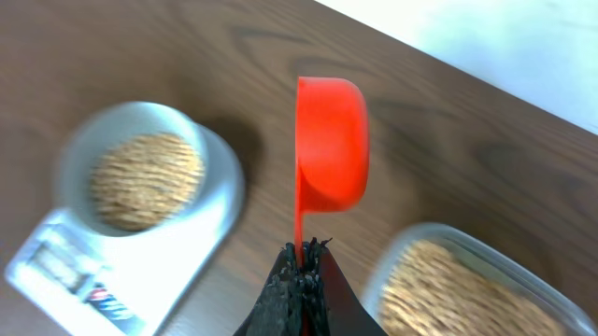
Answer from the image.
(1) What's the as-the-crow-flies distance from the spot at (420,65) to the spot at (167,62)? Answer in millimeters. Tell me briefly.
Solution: The distance from the spot at (420,65) to the spot at (167,62) is 320 millimeters.
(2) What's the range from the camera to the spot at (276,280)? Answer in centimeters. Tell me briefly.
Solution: In this image, the depth of the spot at (276,280) is roughly 7.9 centimeters.
